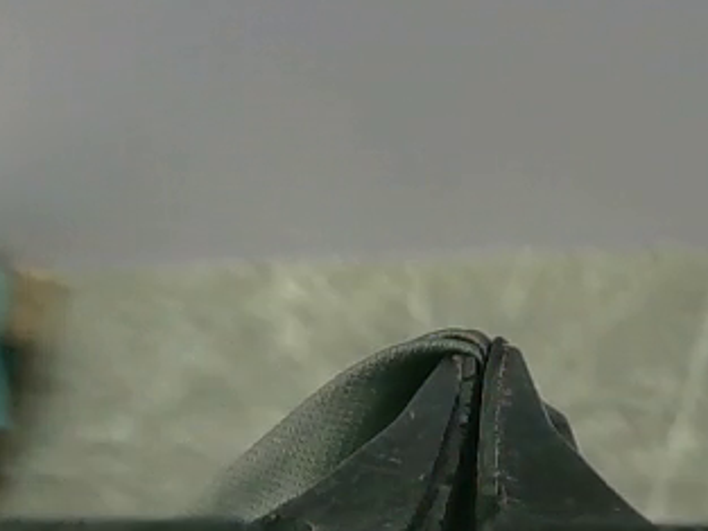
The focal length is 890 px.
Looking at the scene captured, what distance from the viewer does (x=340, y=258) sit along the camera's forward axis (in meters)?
0.742

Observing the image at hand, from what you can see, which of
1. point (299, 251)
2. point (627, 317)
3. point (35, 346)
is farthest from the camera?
point (35, 346)

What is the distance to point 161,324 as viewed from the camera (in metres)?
0.771

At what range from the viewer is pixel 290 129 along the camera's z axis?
62.8 centimetres

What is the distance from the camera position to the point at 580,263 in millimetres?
649

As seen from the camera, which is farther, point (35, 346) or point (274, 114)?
point (35, 346)

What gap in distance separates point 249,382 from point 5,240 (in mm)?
288

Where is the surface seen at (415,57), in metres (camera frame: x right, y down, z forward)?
(0.038, -0.127, 0.544)

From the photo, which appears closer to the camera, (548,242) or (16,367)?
(548,242)

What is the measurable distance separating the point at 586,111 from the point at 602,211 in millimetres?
100

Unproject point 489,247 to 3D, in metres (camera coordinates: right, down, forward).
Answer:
(0.106, -0.014, 0.686)

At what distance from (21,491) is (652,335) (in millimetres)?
486

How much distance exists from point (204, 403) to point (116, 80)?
246mm

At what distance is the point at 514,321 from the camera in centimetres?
64.3

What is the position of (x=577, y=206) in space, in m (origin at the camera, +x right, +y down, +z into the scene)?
(0.159, -0.042, 0.620)

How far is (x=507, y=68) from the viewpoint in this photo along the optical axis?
0.532 metres

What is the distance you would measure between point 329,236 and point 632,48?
1.004 ft

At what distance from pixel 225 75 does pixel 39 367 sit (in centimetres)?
33.4

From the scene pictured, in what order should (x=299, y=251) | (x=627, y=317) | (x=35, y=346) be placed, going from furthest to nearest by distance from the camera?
(x=35, y=346) → (x=299, y=251) → (x=627, y=317)

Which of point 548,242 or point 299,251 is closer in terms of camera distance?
point 548,242

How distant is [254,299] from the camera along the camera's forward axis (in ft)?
2.454

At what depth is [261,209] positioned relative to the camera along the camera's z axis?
28.06 inches

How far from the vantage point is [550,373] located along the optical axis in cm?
60.8
